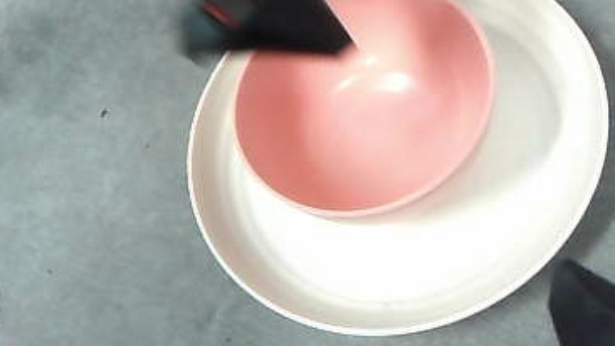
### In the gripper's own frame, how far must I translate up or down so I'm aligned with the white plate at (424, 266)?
down by 4.7 inches

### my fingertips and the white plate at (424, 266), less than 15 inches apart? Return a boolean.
true

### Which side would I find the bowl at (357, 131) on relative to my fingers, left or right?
right

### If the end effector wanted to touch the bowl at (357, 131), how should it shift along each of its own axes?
right by 1.7 inches, down by 3.2 inches, forward by 9.9 inches

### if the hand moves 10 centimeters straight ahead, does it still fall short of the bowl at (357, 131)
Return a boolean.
true

